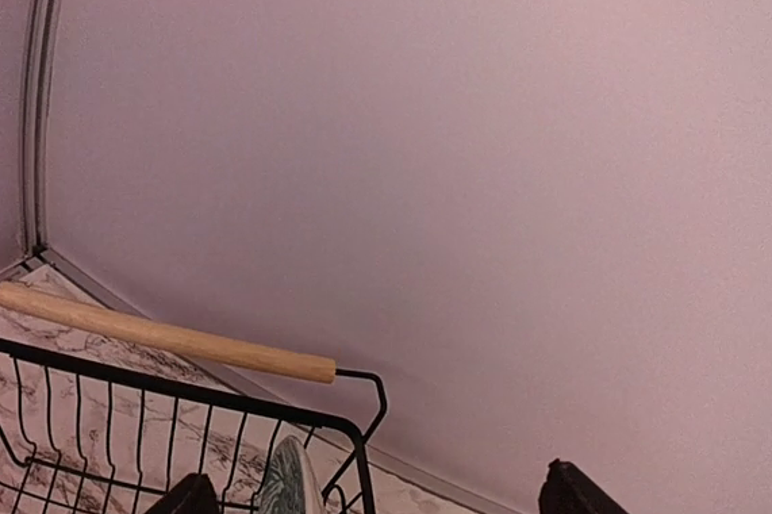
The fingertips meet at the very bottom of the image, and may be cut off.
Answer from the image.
What lateral correction lines the TCP up with the dish rack near 66,442 in inches? Reply in plain English.

The TCP must translate sideways to align with the dish rack near 66,442, by 11.9 inches to the left.

Project the fingertip-to-dish rack near 66,442 vector onto the approach axis: how long is it in inches? Reply in plain English.

Along the gripper's pointing direction, the dish rack near 66,442 lies ahead of the fingertips by 7.5 inches.

